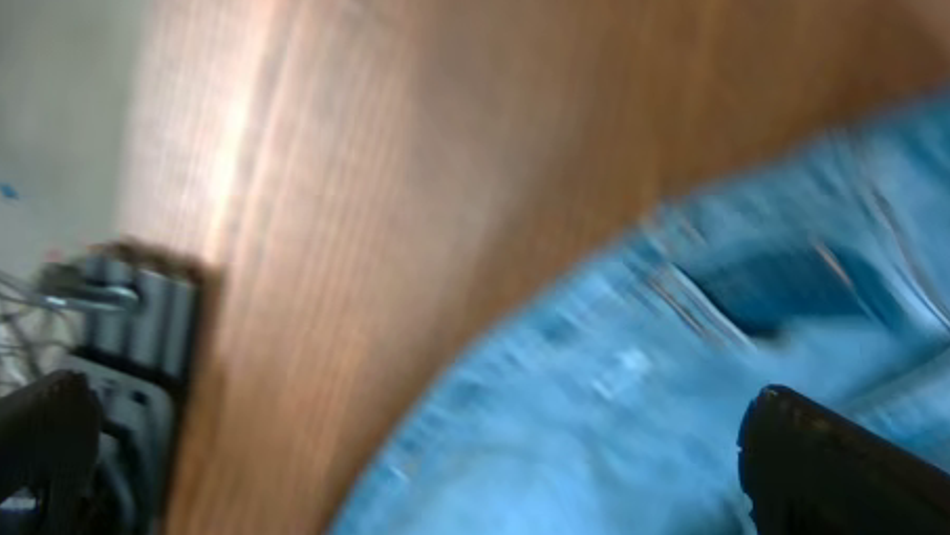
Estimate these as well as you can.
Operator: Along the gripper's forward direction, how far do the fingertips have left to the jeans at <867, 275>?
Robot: The forward offset of the jeans at <867, 275> from the gripper's fingertips along the approach axis is 6.1 inches.
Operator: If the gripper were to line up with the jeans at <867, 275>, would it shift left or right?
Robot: The lateral correction needed for the jeans at <867, 275> is to the right.
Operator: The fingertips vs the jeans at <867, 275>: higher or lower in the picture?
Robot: In the picture, the fingertips appear lower than the jeans at <867, 275>.
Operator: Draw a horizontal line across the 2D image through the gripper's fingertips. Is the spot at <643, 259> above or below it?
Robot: In the 2D image, the spot at <643, 259> is above the gripper's fingertips.
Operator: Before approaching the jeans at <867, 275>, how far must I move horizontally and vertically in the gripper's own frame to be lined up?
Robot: In the gripper frame, pointing the fingers straight at the jeans at <867, 275> calls for a shift of 7.0 inches to the right and 3.4 inches down.
